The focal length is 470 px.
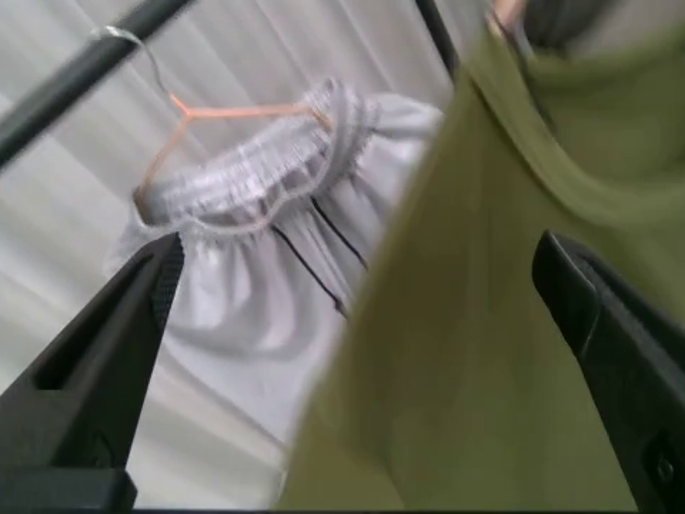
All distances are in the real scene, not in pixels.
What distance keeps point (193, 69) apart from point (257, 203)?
0.696m

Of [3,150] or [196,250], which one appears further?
[196,250]

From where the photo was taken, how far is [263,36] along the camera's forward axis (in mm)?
1105

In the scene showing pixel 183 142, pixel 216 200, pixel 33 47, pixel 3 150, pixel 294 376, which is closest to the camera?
pixel 3 150

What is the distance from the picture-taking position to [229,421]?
1.181 metres

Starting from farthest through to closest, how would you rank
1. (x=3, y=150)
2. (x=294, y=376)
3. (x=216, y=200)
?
(x=294, y=376) → (x=216, y=200) → (x=3, y=150)

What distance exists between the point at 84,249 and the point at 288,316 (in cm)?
55.8

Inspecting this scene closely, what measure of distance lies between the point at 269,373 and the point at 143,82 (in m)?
0.675

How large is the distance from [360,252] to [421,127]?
138 mm

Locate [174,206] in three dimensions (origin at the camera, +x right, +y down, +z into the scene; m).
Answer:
(-0.170, -0.051, 0.458)

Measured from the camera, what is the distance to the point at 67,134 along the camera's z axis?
2.774 feet

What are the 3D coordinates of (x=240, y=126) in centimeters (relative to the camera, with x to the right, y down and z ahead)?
(-24.5, -30.9, 109.0)

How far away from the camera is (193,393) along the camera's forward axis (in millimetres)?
1097

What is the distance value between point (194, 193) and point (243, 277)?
104 millimetres

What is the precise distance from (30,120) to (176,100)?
68.5 centimetres

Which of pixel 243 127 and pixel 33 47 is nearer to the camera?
pixel 33 47

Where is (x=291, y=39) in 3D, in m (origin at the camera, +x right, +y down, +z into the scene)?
(-0.130, -0.546, 1.158)

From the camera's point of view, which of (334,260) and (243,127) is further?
(243,127)

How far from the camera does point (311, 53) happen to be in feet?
3.947

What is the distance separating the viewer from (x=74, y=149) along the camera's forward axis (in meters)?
0.860

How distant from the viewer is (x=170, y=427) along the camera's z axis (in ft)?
3.523

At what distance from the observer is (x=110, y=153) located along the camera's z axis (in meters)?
0.903

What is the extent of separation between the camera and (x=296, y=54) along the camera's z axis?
1.174 meters
